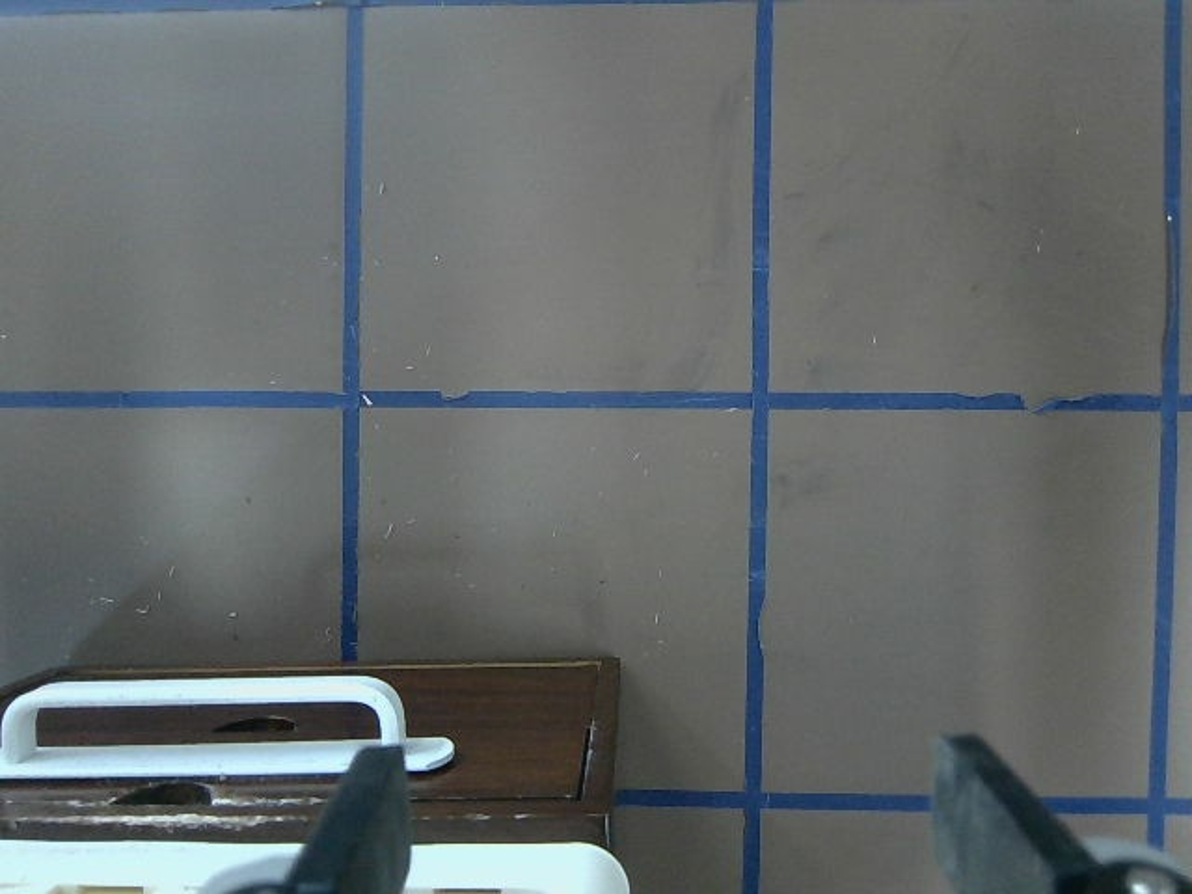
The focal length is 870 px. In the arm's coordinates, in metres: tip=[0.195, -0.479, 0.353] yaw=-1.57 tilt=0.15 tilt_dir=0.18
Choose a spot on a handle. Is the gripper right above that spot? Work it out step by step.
Handle: at (27, 758)
Going straight down, the gripper lands at: (642, 572)
Error right in the picture: about -0.285 m
Error up in the picture: about -0.068 m
Picture right, in the arm's axes = (cos(yaw), sin(yaw)) = (cos(-1.57), sin(-1.57)) = (0.001, -1.000)
Picture up, in the arm's axes = (-sin(yaw), cos(yaw)) = (1.000, 0.001)
Move = error right * picture right + error up * picture up = -0.285 * (0.001, -1.000) + (-0.068) * (1.000, 0.001) = (-0.068, 0.285) m
Goal = tip + move = (0.195, -0.479) + (-0.068, 0.285) = (0.127, -0.194) m
Length of the move = sqrt((-0.068)^2 + 0.285^2) = 0.293 m
Lined up (within 0.02 m)? 0.293 >= 0.02, so no
